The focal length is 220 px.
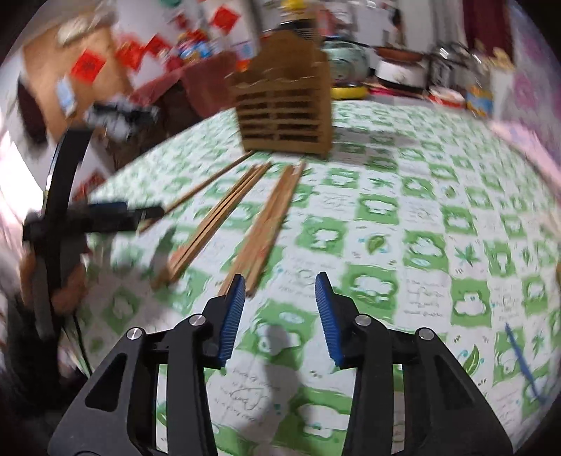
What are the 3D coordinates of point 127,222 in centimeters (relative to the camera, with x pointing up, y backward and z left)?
(0.2, -15.6, 13.6)

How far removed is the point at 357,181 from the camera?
0.791 feet

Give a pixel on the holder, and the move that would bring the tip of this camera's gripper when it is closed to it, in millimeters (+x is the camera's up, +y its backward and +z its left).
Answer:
(284,112), offset (191, -141, -3)

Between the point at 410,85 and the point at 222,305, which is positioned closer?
the point at 222,305

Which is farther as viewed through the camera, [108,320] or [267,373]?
[108,320]

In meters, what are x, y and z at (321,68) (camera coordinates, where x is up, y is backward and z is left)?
(0.194, -0.216, -0.050)

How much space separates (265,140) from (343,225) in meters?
0.197

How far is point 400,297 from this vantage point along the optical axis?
13.1 cm

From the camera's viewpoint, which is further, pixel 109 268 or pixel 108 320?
pixel 109 268

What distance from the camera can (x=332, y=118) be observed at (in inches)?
11.46

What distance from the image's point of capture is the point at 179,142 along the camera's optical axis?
1.601 feet

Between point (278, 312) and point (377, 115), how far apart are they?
479 millimetres

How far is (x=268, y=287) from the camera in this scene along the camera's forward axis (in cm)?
15.8

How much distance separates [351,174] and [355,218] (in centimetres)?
8.1

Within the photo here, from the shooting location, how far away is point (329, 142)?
0.305 meters

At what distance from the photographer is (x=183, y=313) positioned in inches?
5.80

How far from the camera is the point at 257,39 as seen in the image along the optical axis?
177.4 cm

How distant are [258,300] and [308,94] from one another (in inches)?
9.68
